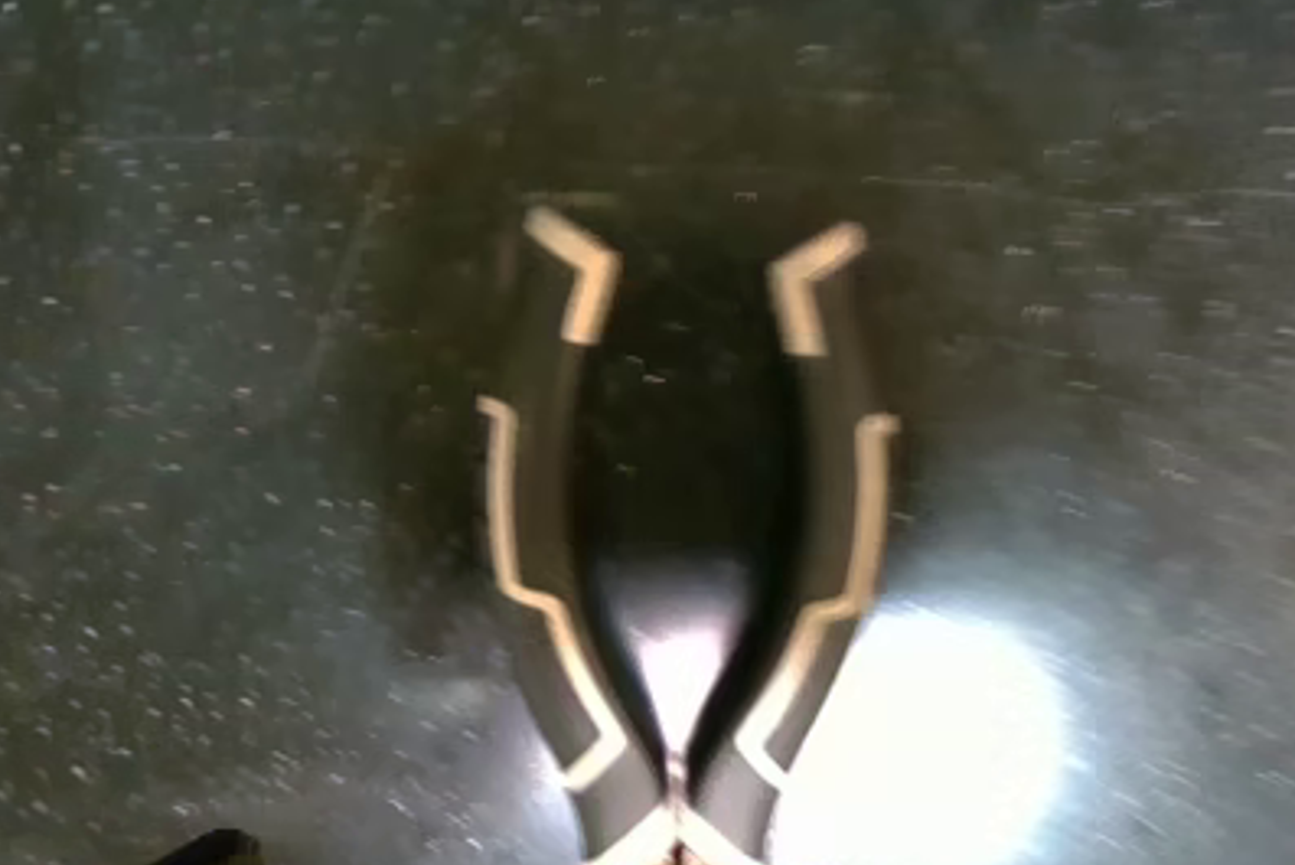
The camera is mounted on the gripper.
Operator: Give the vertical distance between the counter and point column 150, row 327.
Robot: It's 0.0in up.
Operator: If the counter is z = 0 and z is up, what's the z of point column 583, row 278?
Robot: It's 0.6in up.
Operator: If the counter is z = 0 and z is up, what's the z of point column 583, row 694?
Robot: Its height is 0.6in.
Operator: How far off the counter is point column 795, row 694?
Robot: It's 0.6in up.
